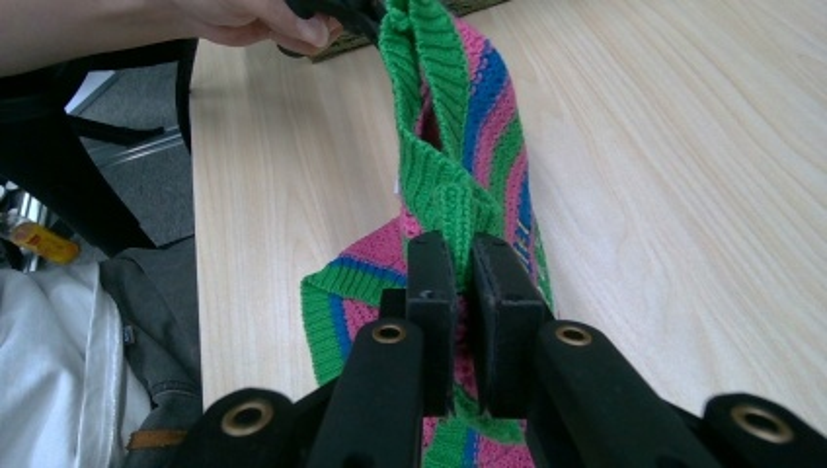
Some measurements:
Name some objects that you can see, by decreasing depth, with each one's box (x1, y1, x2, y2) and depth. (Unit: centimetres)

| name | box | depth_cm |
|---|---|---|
| orange bottle | [0, 213, 80, 265] | 106.4 |
| black chair | [0, 39, 197, 255] | 40.3 |
| white cloth | [0, 263, 150, 468] | 28.0 |

